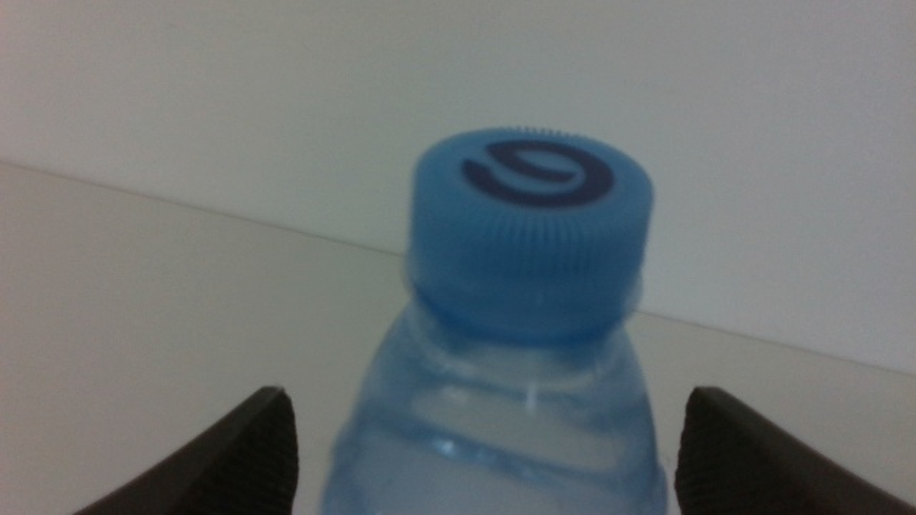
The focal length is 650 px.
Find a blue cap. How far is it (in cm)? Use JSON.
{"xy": [533, 198], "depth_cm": 33.7}
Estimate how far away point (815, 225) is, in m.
0.297
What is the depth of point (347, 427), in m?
0.266
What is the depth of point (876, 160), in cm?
27.4
